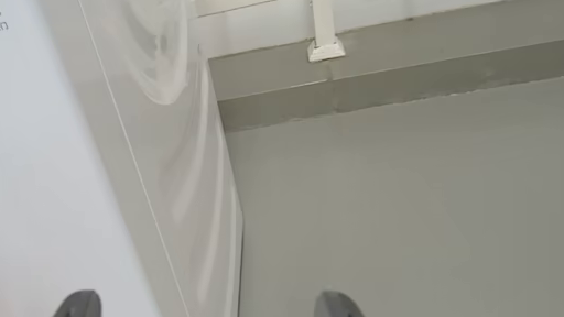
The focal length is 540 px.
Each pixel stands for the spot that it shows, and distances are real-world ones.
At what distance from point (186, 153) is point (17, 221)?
21.5 centimetres

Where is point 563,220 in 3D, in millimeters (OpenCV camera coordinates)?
(356, 83, 747)

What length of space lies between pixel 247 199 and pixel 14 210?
1.971 feet

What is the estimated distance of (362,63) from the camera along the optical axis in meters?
1.130

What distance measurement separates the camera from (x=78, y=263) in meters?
0.334

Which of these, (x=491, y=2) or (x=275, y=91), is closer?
(x=275, y=91)

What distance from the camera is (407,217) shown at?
2.631 ft

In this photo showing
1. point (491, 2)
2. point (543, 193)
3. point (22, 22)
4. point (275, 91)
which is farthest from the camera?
point (491, 2)

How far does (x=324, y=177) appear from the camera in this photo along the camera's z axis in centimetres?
92.0

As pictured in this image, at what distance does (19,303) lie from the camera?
1.154 ft

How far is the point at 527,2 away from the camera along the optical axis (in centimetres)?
123.8

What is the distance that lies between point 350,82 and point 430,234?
0.418 meters

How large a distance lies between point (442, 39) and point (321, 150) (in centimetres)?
36.8

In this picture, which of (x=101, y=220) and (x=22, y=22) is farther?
(x=101, y=220)

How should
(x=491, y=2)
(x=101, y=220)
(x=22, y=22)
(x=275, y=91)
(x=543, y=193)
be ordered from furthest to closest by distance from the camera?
(x=491, y=2) > (x=275, y=91) > (x=543, y=193) > (x=101, y=220) > (x=22, y=22)

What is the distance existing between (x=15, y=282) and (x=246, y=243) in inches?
18.82

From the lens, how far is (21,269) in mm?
336

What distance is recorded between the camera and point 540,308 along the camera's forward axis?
2.052 feet

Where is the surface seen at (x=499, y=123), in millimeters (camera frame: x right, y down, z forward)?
(359, -53, 984)

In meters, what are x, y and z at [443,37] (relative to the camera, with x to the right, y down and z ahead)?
(0.312, -0.233, 1.162)

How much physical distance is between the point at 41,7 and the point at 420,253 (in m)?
0.592

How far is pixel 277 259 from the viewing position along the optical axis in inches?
30.04

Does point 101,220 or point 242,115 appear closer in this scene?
point 101,220
